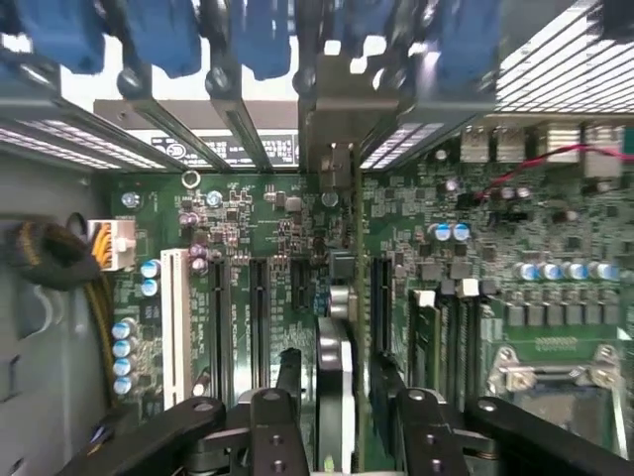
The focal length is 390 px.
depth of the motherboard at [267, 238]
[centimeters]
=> 19.8 centimeters
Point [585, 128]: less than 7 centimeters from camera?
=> Nope
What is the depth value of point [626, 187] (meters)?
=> 0.205 meters
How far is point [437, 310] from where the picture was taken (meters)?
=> 0.172 meters
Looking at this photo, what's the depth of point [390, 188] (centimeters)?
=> 20.0 centimeters
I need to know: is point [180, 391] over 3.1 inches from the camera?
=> Yep
